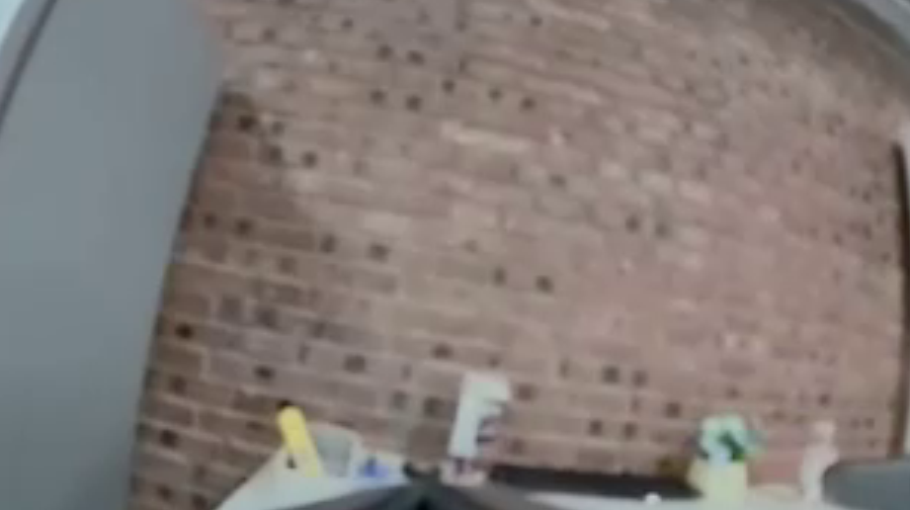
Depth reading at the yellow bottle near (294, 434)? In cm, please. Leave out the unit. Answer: 55.2
